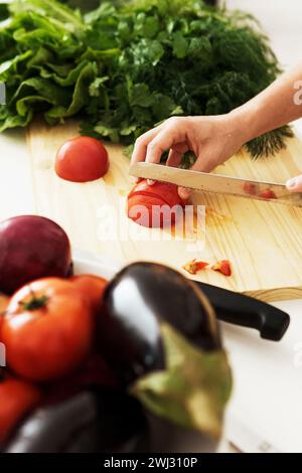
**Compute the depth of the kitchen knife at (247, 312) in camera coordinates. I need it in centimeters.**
97.4 centimetres

